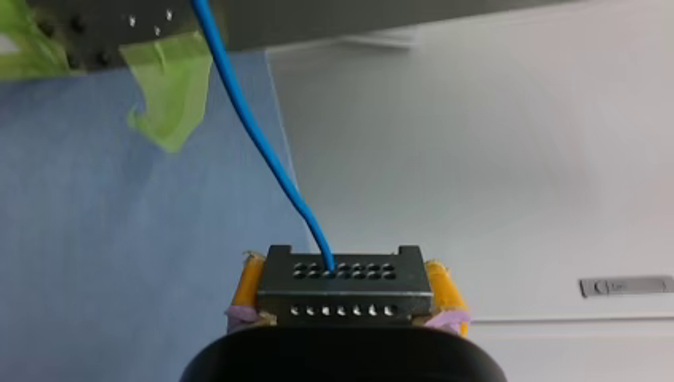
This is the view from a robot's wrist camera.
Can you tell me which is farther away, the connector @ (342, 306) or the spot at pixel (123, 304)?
The spot at pixel (123, 304).
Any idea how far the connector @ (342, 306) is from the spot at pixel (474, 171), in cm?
About 54.1 cm.
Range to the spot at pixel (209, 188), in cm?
About 58.1 cm.
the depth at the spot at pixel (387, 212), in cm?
About 62.3 cm.
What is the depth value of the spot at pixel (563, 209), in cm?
About 63.9 cm.
